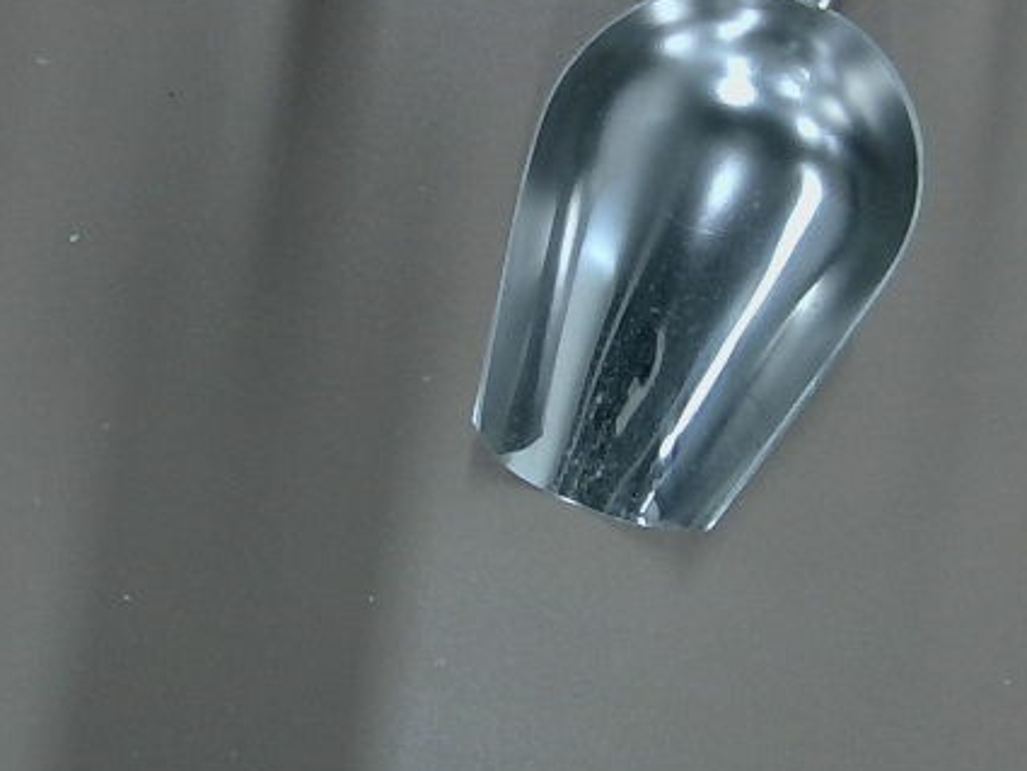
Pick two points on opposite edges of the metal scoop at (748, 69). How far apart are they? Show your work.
True size: about 8.0 cm
Opposite edges: (629, 10), (919, 155)
Size in the image = sqrt((919 - 629)^2 + (155 - 10)^2) = 324 px
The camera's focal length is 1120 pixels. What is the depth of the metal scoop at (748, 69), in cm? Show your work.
Distance from the camera = focal length * true size / size in the image = 1120 * 8.0 / 324 = 27.7 cm
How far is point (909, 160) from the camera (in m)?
0.28
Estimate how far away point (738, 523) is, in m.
0.32
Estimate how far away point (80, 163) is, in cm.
32.5
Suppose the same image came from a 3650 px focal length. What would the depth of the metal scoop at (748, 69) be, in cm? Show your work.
Distance from the camera = focal length * true size / size in the image = 3650 * 8.0 / 324 = 90.1 cm
